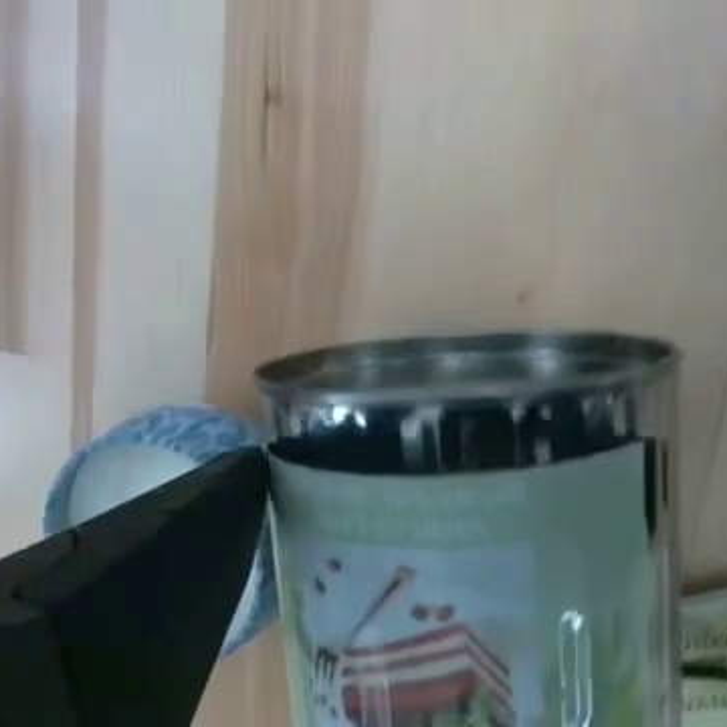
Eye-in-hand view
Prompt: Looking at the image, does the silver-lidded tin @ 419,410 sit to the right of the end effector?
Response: No

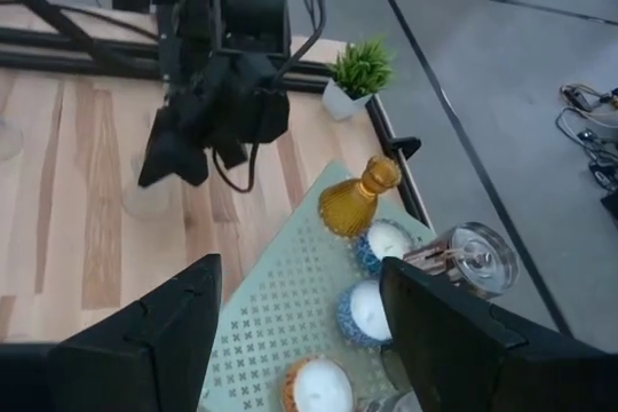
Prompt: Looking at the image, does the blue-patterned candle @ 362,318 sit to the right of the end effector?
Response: Yes

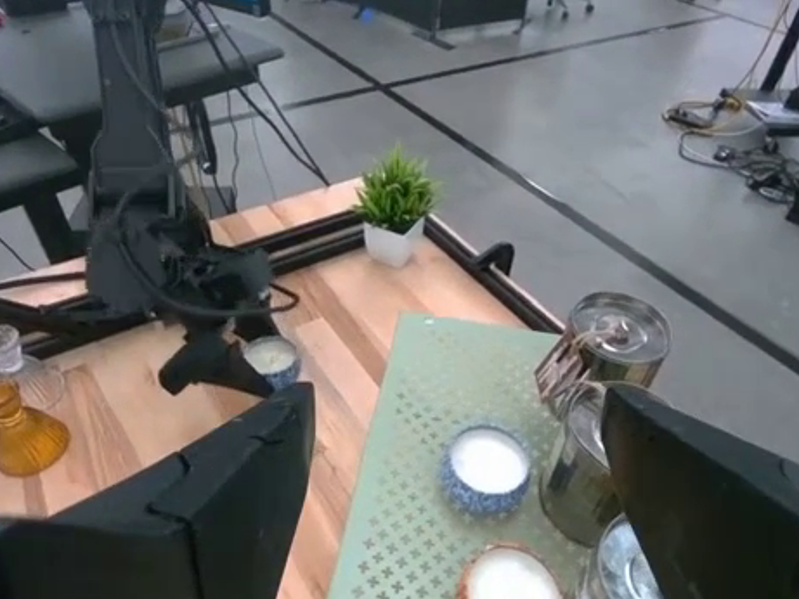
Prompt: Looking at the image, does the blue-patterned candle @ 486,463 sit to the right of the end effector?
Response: Yes

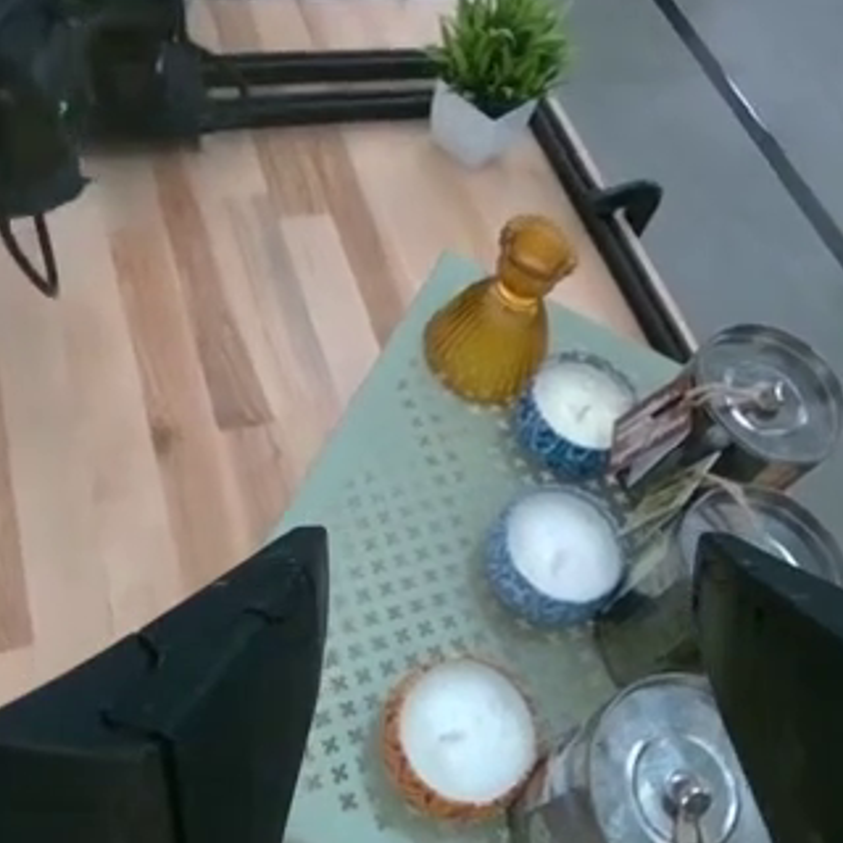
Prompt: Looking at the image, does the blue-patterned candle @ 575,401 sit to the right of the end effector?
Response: Yes

